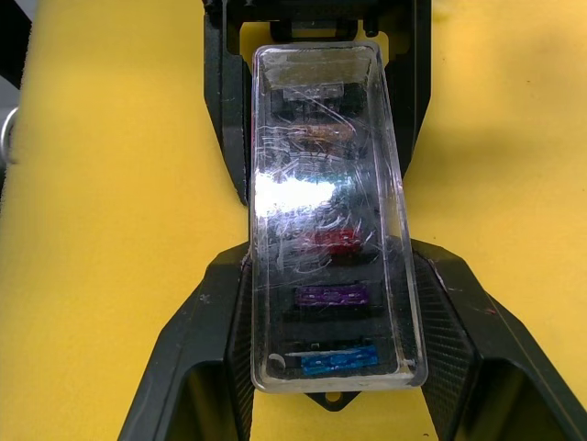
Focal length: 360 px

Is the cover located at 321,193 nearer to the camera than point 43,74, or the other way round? cover located at 321,193
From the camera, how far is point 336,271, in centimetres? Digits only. 8.9
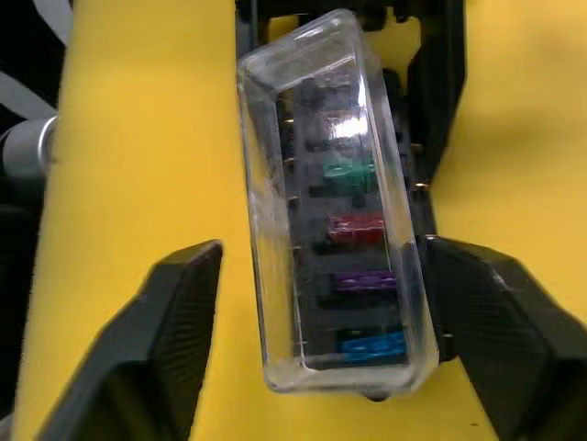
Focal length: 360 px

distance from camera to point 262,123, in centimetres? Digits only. 12.0
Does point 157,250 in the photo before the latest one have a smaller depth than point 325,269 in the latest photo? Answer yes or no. No
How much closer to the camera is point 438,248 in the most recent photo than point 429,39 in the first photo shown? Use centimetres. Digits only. 2.0
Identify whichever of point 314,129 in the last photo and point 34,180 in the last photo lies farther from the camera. point 34,180 in the last photo
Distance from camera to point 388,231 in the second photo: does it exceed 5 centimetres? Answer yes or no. Yes
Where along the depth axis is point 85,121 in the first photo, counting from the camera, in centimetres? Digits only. 14.6
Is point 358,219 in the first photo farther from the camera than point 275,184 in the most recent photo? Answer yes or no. No
